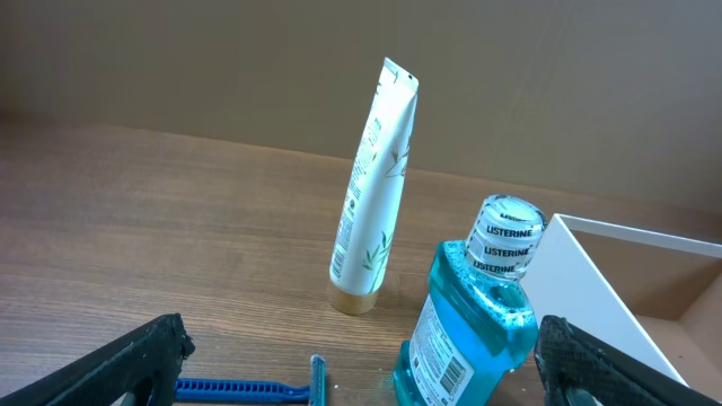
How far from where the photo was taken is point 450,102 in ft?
1.891

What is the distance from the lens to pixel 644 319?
39.1cm

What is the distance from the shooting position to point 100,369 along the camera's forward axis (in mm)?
67

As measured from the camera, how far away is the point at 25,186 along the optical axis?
411 mm

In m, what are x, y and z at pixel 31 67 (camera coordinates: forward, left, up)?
(0.545, 0.497, 0.206)

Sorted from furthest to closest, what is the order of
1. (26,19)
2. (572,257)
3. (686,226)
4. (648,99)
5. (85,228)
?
(686,226), (648,99), (26,19), (85,228), (572,257)

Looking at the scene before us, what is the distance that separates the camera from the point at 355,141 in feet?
2.013

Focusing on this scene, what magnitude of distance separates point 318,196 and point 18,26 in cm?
49.3

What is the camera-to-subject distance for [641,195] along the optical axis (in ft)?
2.210

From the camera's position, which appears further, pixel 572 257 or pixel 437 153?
pixel 437 153

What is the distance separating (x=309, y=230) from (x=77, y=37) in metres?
0.454

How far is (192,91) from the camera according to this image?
1.859ft

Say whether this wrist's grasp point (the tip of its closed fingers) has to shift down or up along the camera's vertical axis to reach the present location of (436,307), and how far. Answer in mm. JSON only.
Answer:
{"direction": "down", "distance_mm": 27}

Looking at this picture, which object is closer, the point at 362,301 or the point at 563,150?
the point at 362,301

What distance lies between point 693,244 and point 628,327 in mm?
187

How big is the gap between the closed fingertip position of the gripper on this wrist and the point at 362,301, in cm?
23.5

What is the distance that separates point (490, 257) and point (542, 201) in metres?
0.496

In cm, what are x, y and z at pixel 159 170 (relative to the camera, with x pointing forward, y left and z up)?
(49.1, 27.3, 4.4)

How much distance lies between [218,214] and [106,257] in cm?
11.9

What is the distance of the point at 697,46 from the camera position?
0.532 meters

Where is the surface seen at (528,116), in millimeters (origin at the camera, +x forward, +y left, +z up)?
(590, -270, 141)

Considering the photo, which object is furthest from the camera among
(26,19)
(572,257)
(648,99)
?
(648,99)

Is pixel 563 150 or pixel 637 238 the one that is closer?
pixel 637 238

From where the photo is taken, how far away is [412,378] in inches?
9.67

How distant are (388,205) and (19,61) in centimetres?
63.1

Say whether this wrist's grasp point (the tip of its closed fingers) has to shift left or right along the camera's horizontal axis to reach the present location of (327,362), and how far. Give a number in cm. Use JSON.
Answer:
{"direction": "left", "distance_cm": 2.6}

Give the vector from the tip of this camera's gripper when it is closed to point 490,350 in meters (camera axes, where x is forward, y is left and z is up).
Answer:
(0.086, -0.065, -0.039)
